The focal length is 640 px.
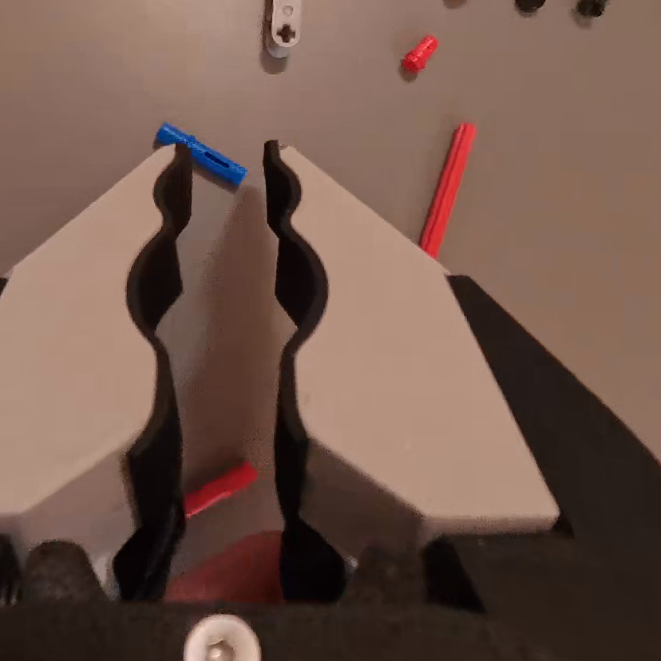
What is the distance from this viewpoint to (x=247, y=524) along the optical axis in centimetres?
16.7

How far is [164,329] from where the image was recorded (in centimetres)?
15.6

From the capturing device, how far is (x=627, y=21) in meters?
0.194

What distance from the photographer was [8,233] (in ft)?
0.462

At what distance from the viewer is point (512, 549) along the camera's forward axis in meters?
0.070

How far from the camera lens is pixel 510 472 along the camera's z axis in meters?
0.076
